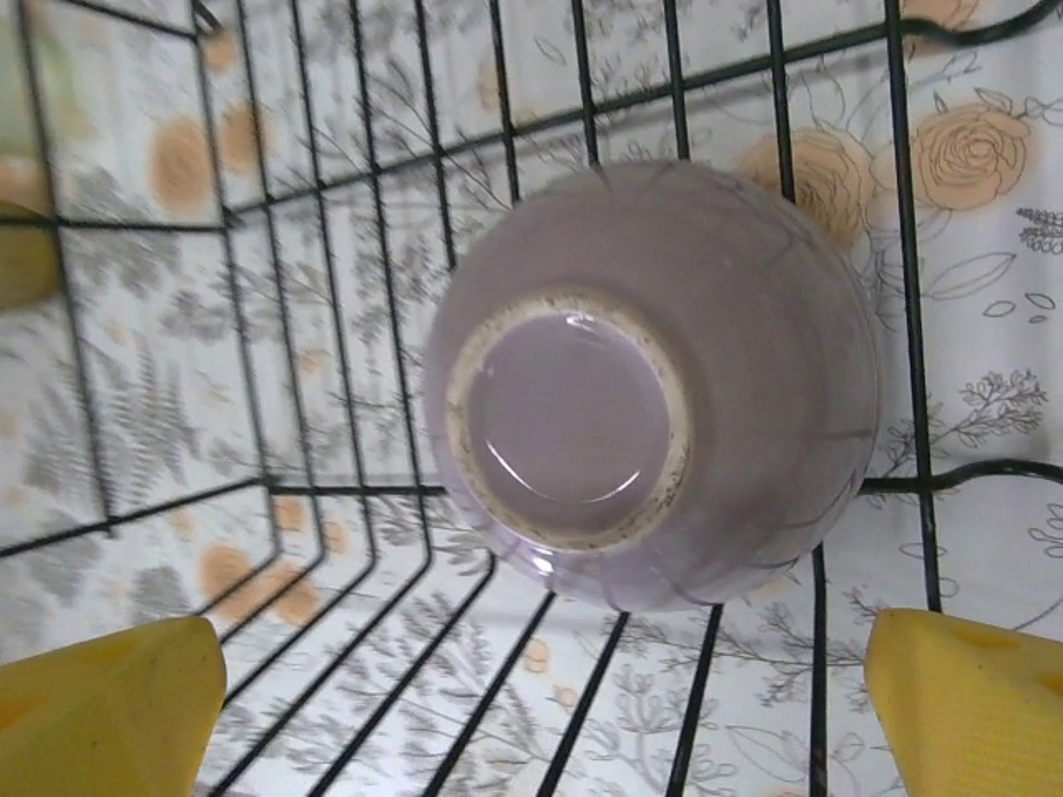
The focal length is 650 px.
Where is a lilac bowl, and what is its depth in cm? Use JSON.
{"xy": [651, 369], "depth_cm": 11.4}
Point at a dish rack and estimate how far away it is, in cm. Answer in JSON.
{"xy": [301, 482], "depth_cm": 28.0}
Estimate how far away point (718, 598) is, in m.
0.14
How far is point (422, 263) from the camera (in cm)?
24.0
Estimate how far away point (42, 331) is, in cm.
35.1
